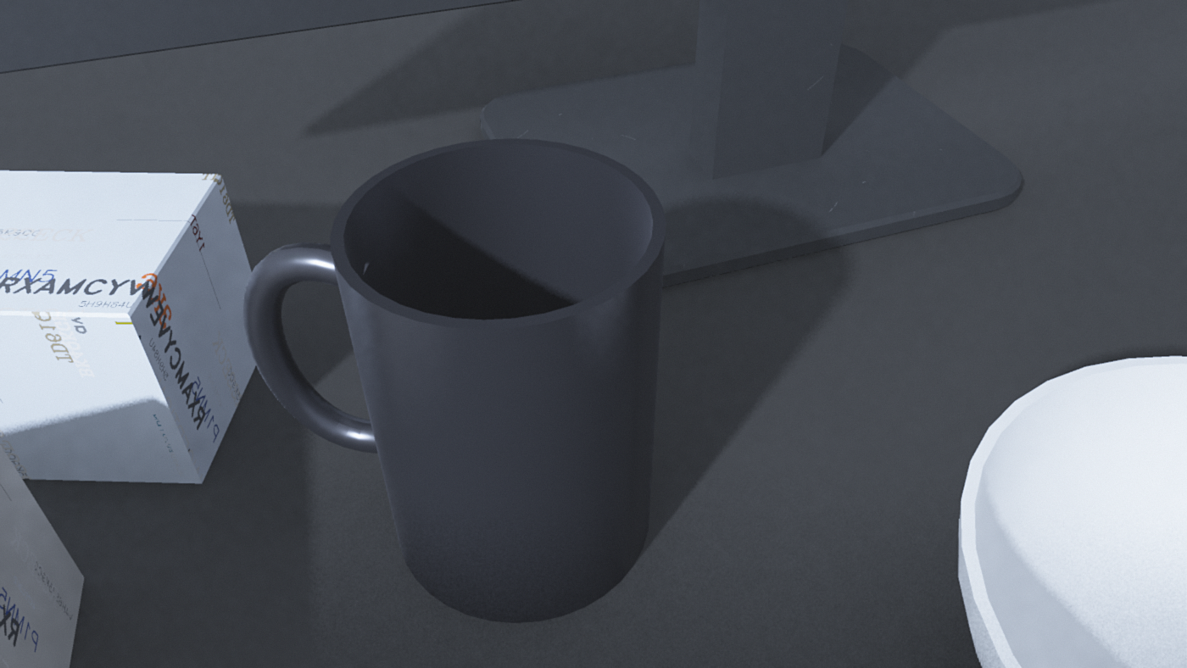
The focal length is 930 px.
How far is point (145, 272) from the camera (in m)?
0.263
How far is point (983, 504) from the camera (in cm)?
23.7
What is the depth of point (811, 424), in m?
0.314
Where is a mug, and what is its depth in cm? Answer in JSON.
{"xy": [500, 401], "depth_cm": 20.0}
